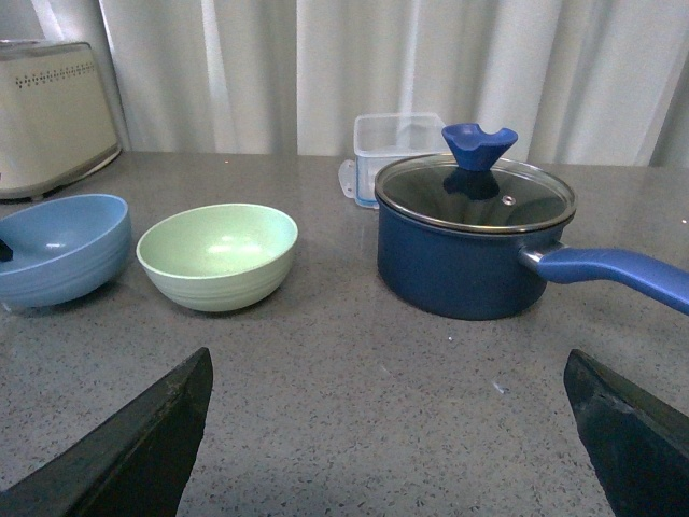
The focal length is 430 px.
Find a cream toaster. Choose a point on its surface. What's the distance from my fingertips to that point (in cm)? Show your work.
Where the fingertips would meet: pixel (378, 360), depth ≈ 10.0 cm
Cream toaster: pixel (58, 137), depth ≈ 59.2 cm
Forward = object depth − fingertip depth = 59.2 − 10.0 = 49.2 cm
Right of the fingertips ≈ -40.7 cm
Down from the fingertips ≈ -19.9 cm
Straight-line distance = √(forward² + right² + down²) = √(49.2² + (-40.7)² + (-19.9)²) = 66.9 cm
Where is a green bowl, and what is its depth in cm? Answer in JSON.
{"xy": [219, 257], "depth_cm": 41.8}
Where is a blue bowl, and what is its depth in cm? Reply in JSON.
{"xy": [70, 257], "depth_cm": 32.2}
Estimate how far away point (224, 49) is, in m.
0.653
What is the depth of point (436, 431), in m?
0.263
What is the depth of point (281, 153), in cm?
76.0
